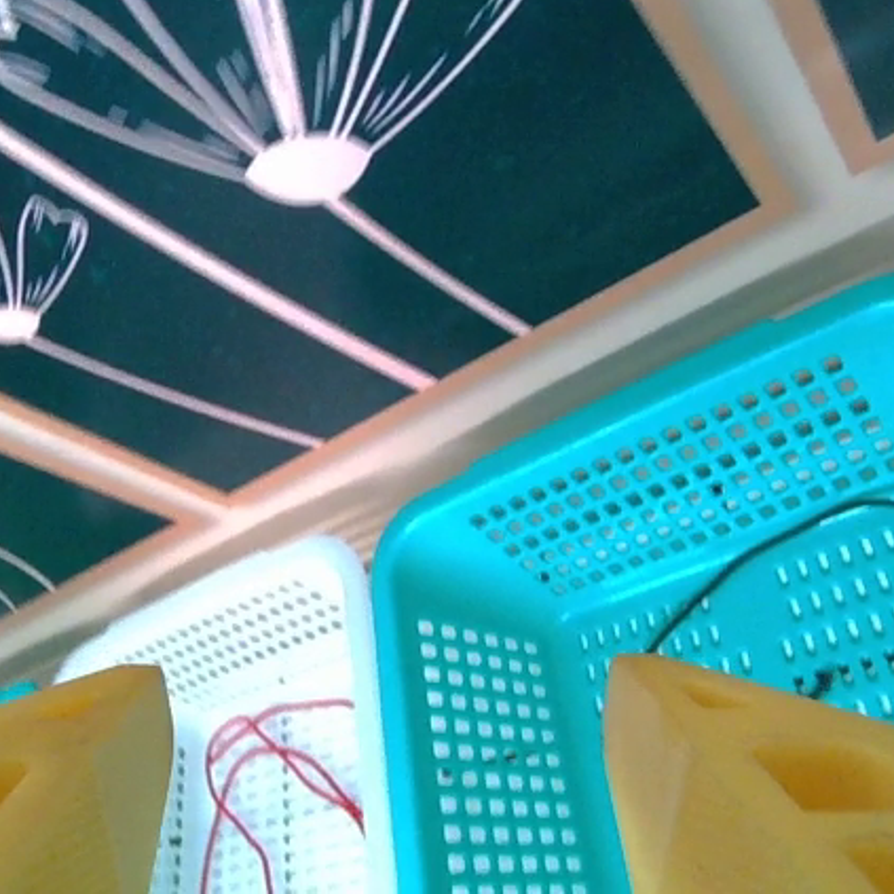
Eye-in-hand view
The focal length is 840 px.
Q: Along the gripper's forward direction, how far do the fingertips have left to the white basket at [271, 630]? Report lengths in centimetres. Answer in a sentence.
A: The approach-axis offset between the TCP and the white basket at [271, 630] is 30.2 centimetres.
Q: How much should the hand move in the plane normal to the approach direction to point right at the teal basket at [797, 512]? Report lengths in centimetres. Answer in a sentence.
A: In the end effector's frame, pointing the fingers straight at the teal basket at [797, 512] calls for a shift of 18.7 centimetres right and 13.5 centimetres down.
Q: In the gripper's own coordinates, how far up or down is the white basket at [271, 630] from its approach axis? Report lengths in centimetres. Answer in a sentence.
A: The up/down move of the end effector in its own frame that lines it up with the white basket at [271, 630] is 26.3 centimetres down.
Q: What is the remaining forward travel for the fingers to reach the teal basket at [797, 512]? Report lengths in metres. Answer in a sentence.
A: The axial distance from the jaws to the teal basket at [797, 512] is 0.234 metres.
